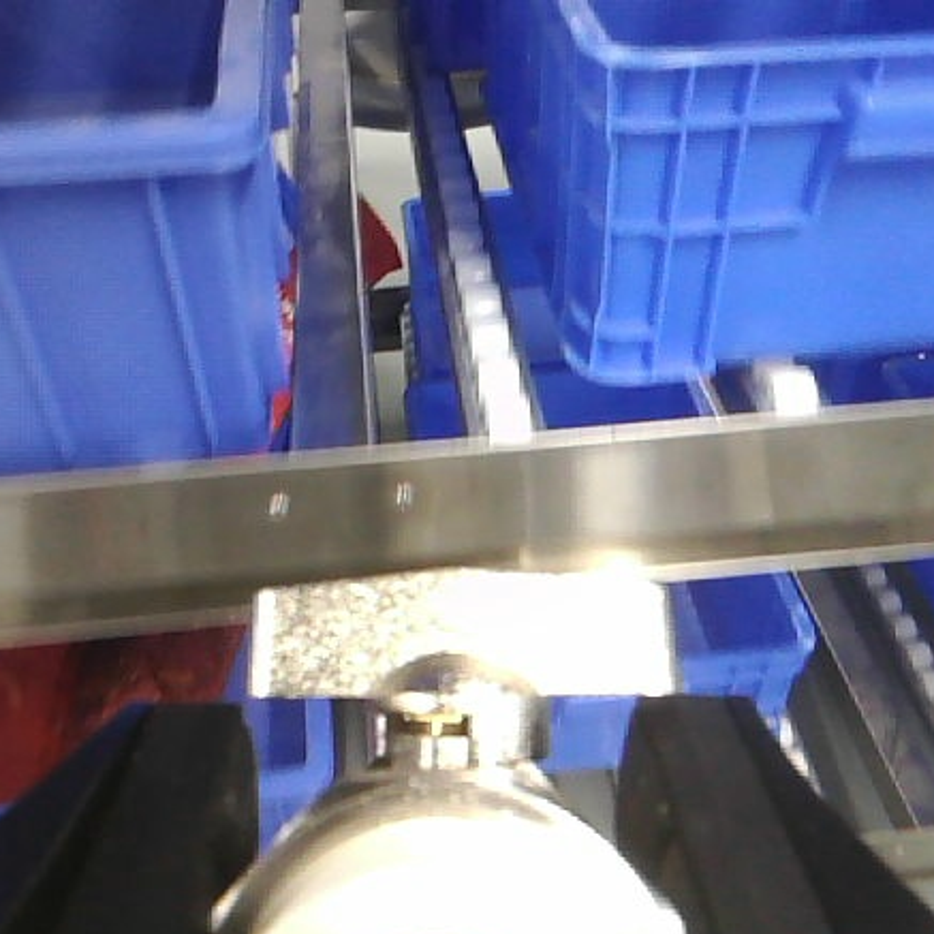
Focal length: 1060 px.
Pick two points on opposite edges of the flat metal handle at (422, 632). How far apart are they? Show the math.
Real span ≈ 5.6 cm
Endpoints: (253, 632), (665, 632)
Apparent span = 665 - 253 = 412 px
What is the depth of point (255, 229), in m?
0.43
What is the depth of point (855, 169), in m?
0.47
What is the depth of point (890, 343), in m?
0.54
